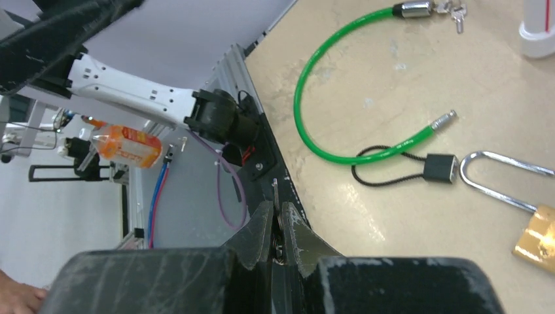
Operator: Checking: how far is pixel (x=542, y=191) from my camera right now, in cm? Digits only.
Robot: 28.5
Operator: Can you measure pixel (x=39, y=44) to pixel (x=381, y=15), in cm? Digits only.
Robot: 46.2
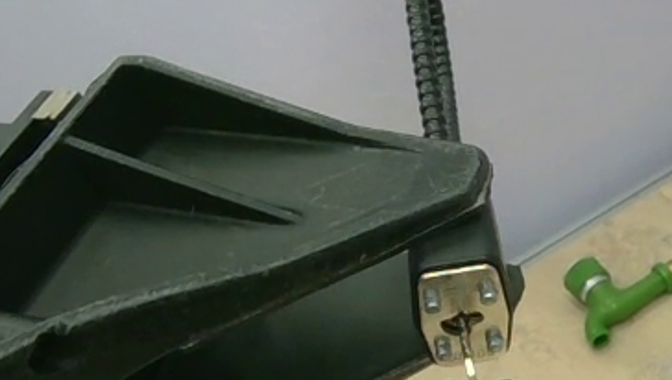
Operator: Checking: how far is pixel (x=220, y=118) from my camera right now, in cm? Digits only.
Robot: 17.5
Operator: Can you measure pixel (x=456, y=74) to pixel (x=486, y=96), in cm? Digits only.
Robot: 3.9
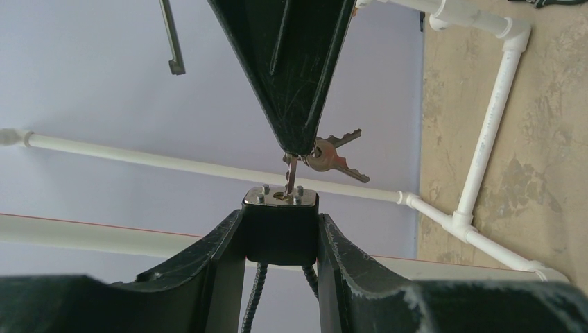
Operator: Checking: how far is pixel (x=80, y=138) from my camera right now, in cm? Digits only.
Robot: 62.0
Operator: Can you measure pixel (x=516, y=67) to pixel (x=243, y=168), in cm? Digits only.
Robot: 56.9
